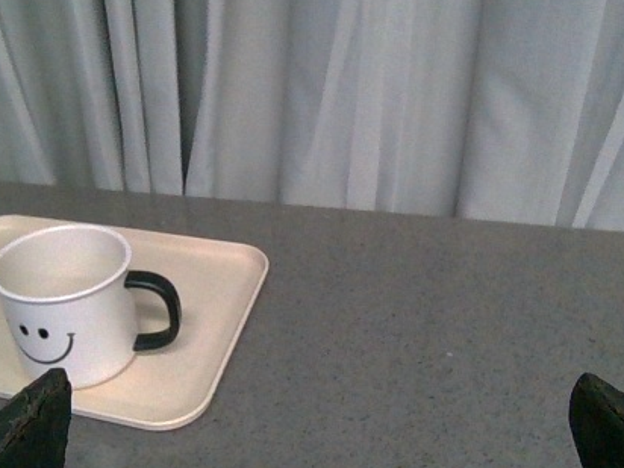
* **the mug grasp width:** 4.0 inches
